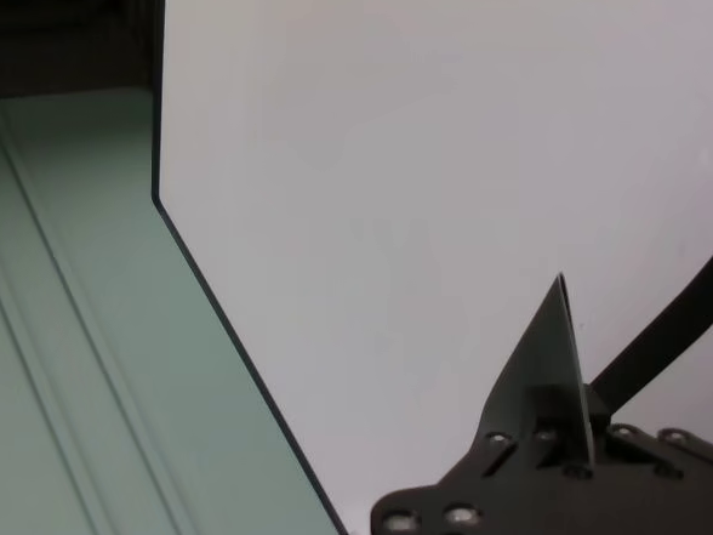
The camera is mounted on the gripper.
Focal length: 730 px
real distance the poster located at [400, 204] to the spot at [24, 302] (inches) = 49.8
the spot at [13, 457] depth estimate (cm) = 123.4
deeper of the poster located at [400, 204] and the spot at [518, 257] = poster located at [400, 204]
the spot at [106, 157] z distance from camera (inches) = 72.3
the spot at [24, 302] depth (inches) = 57.7
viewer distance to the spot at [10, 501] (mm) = 1182
